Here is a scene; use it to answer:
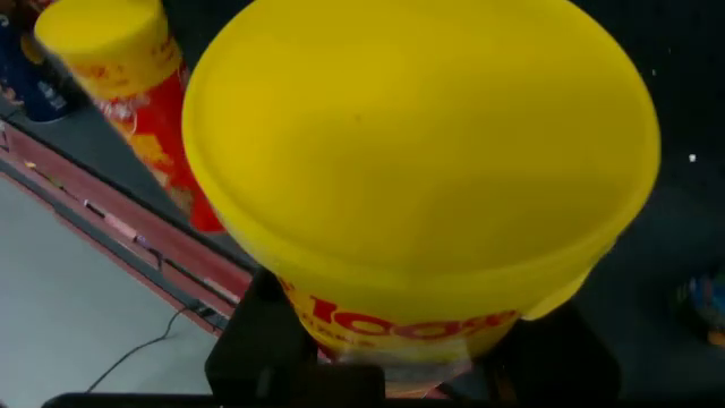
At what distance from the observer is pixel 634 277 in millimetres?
329

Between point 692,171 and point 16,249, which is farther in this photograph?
point 16,249

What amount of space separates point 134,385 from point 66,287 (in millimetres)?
465

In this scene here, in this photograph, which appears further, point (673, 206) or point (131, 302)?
point (131, 302)

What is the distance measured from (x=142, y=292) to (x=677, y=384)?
145.2cm

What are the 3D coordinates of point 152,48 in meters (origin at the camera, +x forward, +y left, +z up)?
(0.209, 0.118, 0.087)

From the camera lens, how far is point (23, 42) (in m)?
0.419

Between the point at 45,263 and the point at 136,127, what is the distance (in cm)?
155.2

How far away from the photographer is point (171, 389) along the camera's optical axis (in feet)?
3.815

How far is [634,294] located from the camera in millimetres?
320

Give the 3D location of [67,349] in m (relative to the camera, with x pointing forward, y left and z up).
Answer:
(1.228, 0.973, -0.490)

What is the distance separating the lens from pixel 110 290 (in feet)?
4.350

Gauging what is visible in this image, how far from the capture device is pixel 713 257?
1.100 ft

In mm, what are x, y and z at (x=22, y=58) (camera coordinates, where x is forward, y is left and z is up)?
(422, 384, 164)

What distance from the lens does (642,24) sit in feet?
0.991

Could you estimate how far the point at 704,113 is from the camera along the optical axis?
1.070 feet

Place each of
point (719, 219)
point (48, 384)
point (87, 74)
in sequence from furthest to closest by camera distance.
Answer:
1. point (48, 384)
2. point (719, 219)
3. point (87, 74)

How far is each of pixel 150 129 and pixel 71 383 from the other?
1.370m

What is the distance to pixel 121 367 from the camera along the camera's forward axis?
1.208 meters

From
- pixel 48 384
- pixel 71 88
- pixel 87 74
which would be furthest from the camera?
pixel 48 384

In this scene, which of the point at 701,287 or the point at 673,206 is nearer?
the point at 701,287

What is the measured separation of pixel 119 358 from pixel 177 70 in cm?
132.9

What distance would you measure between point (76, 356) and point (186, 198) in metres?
1.309
